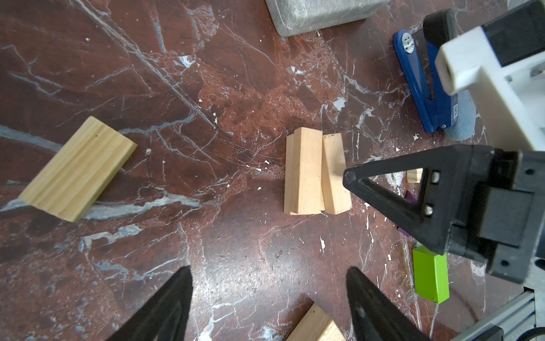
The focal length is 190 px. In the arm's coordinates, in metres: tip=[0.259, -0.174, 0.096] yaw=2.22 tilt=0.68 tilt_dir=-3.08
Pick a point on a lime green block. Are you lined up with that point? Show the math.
Lime green block: pixel (430, 268)
Going straight down, the gripper lands at: (229, 237)
Error right in the picture: about 0.272 m
Error up in the picture: about -0.061 m
Picture right, in the arm's axes = (cos(yaw), sin(yaw)) = (cos(2.22), sin(2.22)) = (-0.605, 0.797)
Picture up, in the arm's axes = (-sin(yaw), cos(yaw)) = (-0.797, -0.605)
Move = error right * picture right + error up * picture up = 0.272 * (-0.605, 0.797) + (-0.061) * (-0.797, -0.605) = (-0.116, 0.254) m
New position = tip + move = (0.259, -0.174) + (-0.116, 0.254) = (0.143, 0.080) m
Distance to move = sqrt((-0.116)^2 + 0.254^2) = 0.279 m
Lined up (within 0.02 m)? 0.279 >= 0.02, so no
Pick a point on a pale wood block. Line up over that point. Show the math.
Pale wood block: pixel (65, 188)
Going straight down, the gripper lands at: (229, 237)
Error right in the picture: about -0.109 m
Error up in the picture: about 0.042 m
Picture right, in the arm's axes = (cos(yaw), sin(yaw)) = (cos(2.22), sin(2.22)) = (-0.605, 0.797)
Picture up, in the arm's axes = (-sin(yaw), cos(yaw)) = (-0.797, -0.605)
Move = error right * picture right + error up * picture up = -0.109 * (-0.605, 0.797) + 0.042 * (-0.797, -0.605) = (0.032, -0.112) m
New position = tip + move = (0.259, -0.174) + (0.032, -0.112) = (0.291, -0.286) m
Distance to move = sqrt(0.032^2 + (-0.112)^2) = 0.116 m
Lined up before the move (within 0.02 m)? 0.116 >= 0.02, so no
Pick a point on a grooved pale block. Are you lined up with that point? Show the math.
Grooved pale block: pixel (337, 200)
Going straight down, the gripper lands at: (229, 237)
Error right in the picture: about 0.099 m
Error up in the picture: about 0.030 m
Picture right, in the arm's axes = (cos(yaw), sin(yaw)) = (cos(2.22), sin(2.22)) = (-0.605, 0.797)
Picture up, in the arm's axes = (-sin(yaw), cos(yaw)) = (-0.797, -0.605)
Move = error right * picture right + error up * picture up = 0.099 * (-0.605, 0.797) + 0.030 * (-0.797, -0.605) = (-0.084, 0.061) m
New position = tip + move = (0.259, -0.174) + (-0.084, 0.061) = (0.175, -0.113) m
Distance to move = sqrt((-0.084)^2 + 0.061^2) = 0.104 m
Lined up (within 0.02 m)? 0.104 >= 0.02, so no
